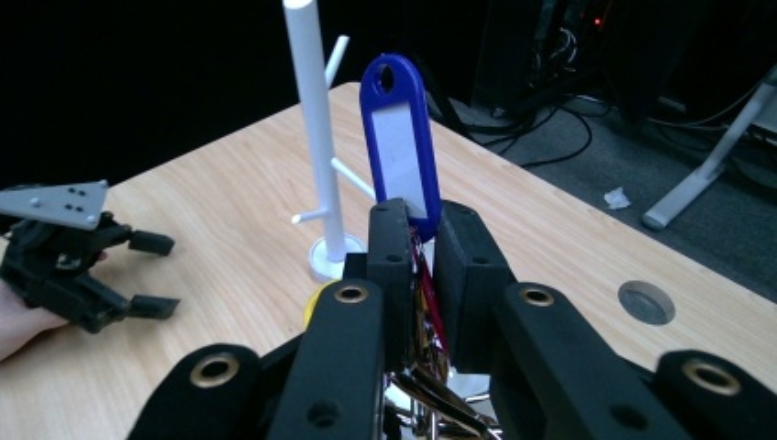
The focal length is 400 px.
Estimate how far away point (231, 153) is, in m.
0.56
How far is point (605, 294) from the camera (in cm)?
38.8
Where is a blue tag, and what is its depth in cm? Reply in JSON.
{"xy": [400, 149], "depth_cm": 11.6}
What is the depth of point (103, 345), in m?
0.36
